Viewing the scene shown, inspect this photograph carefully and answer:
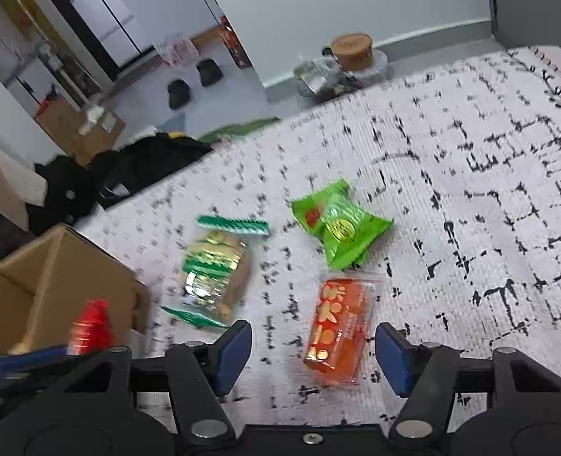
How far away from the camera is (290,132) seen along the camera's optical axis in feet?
0.99

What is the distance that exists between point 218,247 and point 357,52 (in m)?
0.97

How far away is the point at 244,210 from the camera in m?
0.27

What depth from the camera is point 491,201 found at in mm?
179

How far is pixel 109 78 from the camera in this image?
270.4 cm

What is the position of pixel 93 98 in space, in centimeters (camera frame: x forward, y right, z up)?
(262.5, -167.8, 115.0)

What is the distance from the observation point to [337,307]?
17.1 centimetres

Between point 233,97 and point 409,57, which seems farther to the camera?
point 233,97

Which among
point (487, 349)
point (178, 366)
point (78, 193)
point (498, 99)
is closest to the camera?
point (178, 366)

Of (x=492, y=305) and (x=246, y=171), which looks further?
(x=246, y=171)

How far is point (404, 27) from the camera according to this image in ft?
3.46

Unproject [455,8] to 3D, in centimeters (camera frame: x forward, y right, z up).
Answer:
(96.7, 60.8, 81.3)

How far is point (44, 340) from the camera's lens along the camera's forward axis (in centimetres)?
16.9

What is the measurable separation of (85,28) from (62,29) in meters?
0.23

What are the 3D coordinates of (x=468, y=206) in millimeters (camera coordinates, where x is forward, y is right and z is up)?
(176, 105, 13)

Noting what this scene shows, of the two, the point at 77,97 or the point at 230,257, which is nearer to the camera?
the point at 230,257

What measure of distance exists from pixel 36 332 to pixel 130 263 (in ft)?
0.49

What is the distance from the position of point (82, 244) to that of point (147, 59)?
9.819 feet

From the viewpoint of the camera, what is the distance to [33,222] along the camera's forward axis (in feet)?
3.65

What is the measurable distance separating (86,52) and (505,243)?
337.3cm

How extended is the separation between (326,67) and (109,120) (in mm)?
1331

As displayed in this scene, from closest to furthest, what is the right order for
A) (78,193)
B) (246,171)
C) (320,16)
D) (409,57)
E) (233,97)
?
(246,171), (320,16), (409,57), (78,193), (233,97)

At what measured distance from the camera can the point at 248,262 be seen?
23.2cm
